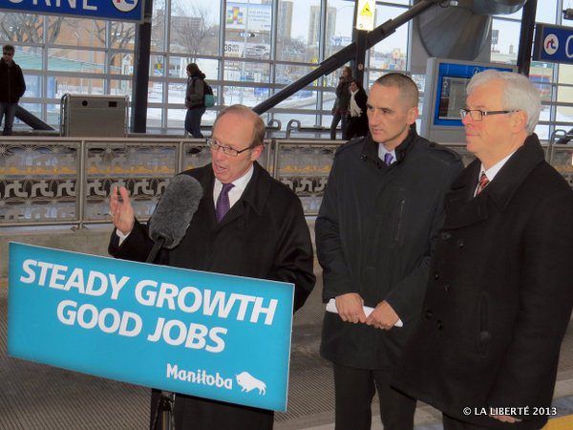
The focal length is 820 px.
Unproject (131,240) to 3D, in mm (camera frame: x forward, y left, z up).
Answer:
(3061, 578, -94)

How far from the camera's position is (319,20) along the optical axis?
80.6 feet

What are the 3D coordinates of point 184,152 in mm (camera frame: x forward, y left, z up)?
(8977, 1111, 683)

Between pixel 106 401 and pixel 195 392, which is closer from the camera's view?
pixel 195 392

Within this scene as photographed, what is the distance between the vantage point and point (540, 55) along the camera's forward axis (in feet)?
61.7

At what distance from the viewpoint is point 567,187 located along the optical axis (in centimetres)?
269

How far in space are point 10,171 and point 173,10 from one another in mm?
14891

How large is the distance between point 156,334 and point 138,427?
234 cm

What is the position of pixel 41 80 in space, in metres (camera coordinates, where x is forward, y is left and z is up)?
(20.78, 6.19, 3.39)

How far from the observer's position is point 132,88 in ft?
66.6

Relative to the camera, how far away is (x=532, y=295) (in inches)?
102

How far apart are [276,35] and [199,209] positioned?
70.4 ft

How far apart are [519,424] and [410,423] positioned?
3.24 feet

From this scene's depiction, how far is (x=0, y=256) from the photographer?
820 cm

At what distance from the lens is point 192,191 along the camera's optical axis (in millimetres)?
2846

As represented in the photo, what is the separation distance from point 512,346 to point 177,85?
2082 cm

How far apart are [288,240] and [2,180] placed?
5516mm

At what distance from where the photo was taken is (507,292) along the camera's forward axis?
8.82ft

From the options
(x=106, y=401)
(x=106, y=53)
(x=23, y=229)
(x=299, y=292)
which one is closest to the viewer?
(x=299, y=292)

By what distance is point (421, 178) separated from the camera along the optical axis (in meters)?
3.57

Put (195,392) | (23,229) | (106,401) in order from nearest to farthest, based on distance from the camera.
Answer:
(195,392) → (106,401) → (23,229)

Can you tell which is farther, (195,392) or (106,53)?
(106,53)

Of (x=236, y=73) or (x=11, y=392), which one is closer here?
(x=11, y=392)
